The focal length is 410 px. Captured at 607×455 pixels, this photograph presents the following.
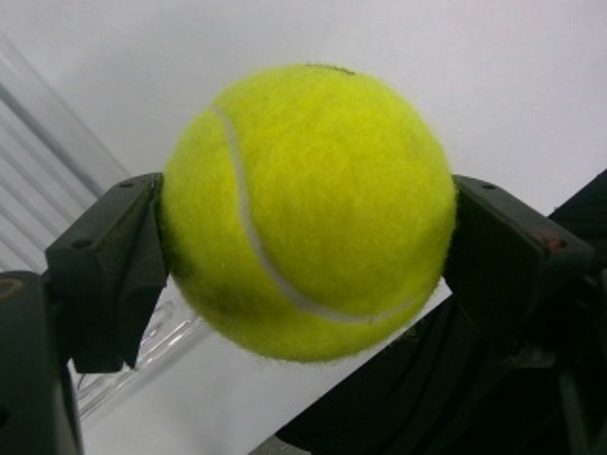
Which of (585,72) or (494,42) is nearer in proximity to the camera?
(494,42)

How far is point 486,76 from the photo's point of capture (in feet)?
0.808

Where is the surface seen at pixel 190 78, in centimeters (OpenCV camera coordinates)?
(-5.7, -7.5, 20.4)

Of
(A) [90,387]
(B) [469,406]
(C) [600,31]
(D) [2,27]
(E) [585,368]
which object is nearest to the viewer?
(E) [585,368]

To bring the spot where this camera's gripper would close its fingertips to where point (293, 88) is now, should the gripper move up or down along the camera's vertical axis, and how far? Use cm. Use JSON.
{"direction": "up", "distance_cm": 2.0}

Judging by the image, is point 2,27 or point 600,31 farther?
point 600,31

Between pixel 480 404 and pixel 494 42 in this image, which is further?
pixel 480 404

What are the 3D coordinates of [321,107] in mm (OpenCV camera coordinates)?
(3, -20, 70)

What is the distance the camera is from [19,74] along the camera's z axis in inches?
7.23

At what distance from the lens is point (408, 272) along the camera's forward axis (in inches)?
2.85

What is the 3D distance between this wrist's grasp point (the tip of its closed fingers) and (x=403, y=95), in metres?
0.157

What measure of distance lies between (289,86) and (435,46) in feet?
0.634

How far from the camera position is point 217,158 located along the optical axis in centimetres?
6.9

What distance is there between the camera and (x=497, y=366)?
13.90 inches

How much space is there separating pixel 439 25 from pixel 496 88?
52mm

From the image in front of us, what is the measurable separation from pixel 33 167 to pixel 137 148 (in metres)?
0.050

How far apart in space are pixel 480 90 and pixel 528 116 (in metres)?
0.039

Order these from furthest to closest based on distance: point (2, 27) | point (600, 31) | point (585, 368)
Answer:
point (600, 31)
point (2, 27)
point (585, 368)

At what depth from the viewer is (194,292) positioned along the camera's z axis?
3.06 inches

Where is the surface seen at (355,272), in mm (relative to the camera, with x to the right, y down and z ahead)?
(8, 7, 68)

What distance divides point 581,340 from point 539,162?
232 mm

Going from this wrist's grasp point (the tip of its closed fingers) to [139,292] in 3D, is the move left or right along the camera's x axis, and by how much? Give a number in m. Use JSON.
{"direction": "left", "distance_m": 0.032}

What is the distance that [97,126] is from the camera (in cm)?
19.8

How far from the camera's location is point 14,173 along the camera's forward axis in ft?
0.630

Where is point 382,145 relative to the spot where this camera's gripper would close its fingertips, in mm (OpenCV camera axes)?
(13, -9, -39)

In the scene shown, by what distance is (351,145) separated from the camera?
0.219 ft

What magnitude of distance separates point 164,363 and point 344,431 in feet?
0.637
